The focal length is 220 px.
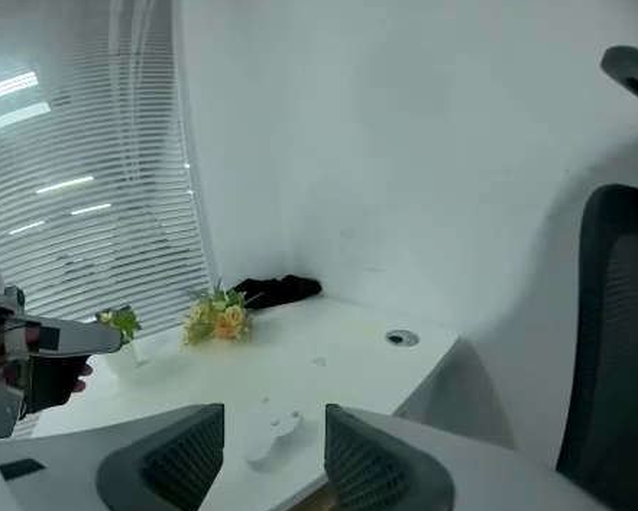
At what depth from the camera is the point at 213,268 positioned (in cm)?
64.8

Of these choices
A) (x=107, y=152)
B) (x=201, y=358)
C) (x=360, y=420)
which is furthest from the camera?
(x=107, y=152)

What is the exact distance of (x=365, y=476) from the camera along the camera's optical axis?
0.184 feet

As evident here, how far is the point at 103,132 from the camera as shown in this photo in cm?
43.4

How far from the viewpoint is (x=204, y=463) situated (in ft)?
0.177

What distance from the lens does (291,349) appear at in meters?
0.407

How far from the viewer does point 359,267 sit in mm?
610

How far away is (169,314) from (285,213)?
535mm

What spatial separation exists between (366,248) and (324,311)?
20.3 centimetres

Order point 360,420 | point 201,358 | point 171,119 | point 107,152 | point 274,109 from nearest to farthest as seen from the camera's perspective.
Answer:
point 360,420, point 201,358, point 107,152, point 171,119, point 274,109

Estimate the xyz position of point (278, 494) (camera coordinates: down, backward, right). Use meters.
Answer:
(0.220, -0.129, -0.026)

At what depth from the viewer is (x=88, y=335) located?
114 millimetres

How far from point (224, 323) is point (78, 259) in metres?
0.482

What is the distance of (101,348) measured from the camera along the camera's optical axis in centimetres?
12.2

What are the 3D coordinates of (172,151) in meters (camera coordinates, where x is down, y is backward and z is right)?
(-0.359, -0.594, -0.447)

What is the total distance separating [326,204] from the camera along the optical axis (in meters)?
0.659

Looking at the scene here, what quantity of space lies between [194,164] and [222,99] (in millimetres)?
282

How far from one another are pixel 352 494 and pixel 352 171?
0.607 metres

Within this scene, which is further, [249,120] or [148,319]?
[249,120]

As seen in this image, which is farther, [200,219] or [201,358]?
[200,219]

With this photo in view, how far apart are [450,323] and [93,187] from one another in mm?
977

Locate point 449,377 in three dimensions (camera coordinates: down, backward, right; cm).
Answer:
(26.5, -44.2, 31.7)

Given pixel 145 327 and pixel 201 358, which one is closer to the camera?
pixel 201 358
